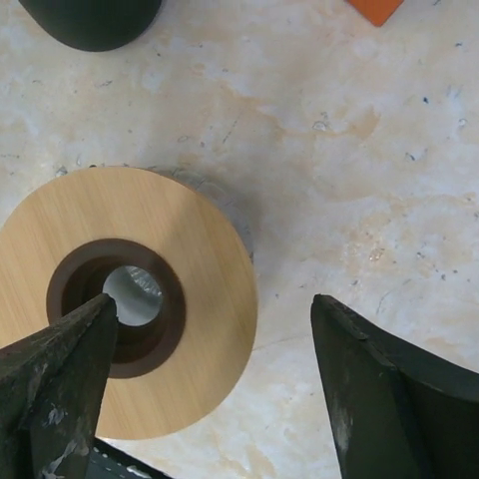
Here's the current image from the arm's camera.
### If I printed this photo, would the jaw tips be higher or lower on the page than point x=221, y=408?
higher

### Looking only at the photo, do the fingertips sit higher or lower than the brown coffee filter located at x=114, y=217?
lower

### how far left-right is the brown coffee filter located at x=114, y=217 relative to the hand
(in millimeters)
40 left

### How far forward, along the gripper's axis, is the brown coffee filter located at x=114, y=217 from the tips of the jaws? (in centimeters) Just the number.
3.5

